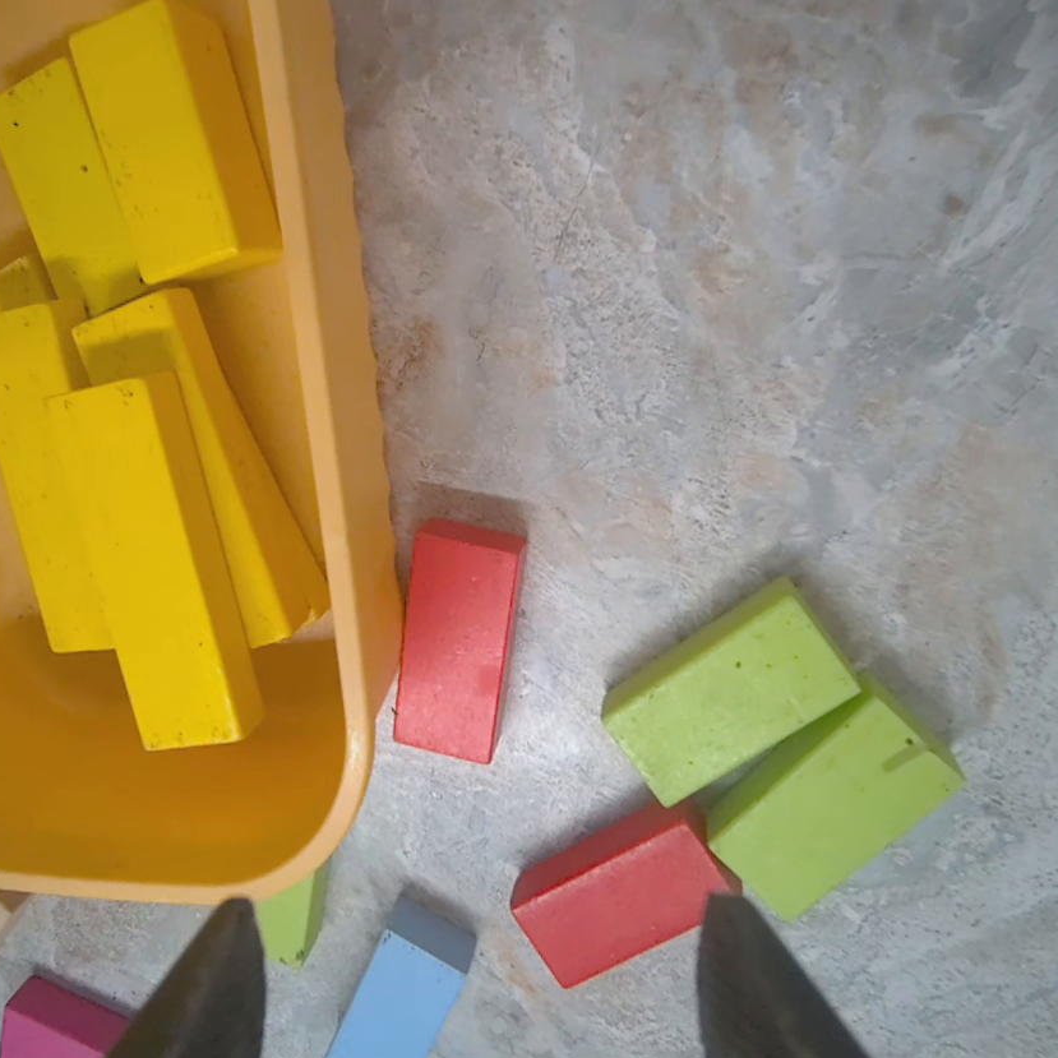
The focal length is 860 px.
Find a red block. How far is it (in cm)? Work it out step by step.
Pixel: (614, 895)
Edges: (529, 940), (706, 849)
Apparent span = √((706 − 529)² + (940 − 849)²) = 199 px
Physical span ≈ 5.9 cm
Depth = focal length × physical span / apparent span = 860 × 5.9 / 199 = 25.5 cm
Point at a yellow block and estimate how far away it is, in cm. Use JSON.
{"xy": [155, 65], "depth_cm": 20.5}
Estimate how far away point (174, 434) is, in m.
0.213
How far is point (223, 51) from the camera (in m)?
0.220
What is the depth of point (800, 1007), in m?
0.074
